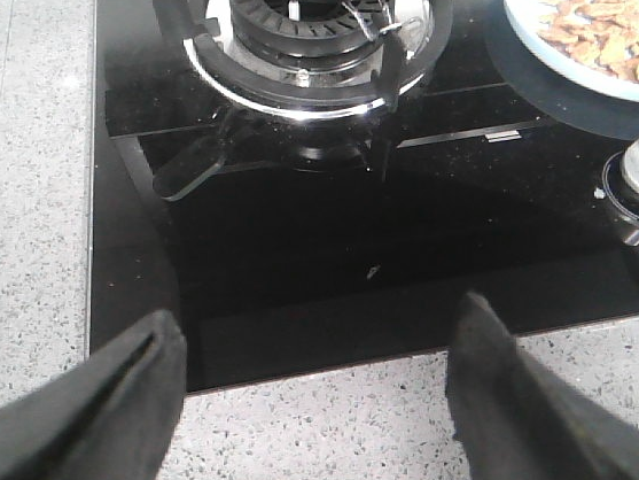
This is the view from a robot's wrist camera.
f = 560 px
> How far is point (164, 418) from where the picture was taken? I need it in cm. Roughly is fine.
10 cm.
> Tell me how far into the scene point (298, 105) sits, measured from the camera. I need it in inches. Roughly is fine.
14 in.
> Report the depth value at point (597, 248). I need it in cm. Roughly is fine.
31 cm.
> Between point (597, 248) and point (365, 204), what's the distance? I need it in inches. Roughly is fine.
5 in.
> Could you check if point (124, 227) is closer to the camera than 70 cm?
Yep.
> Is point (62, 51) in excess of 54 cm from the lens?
Nope.
